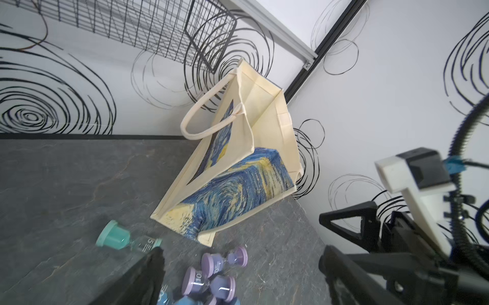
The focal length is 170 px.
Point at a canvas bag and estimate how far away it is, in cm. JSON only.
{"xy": [242, 170], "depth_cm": 32.5}
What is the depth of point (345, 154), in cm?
64.4
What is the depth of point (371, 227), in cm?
24.2
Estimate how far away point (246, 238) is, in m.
0.49
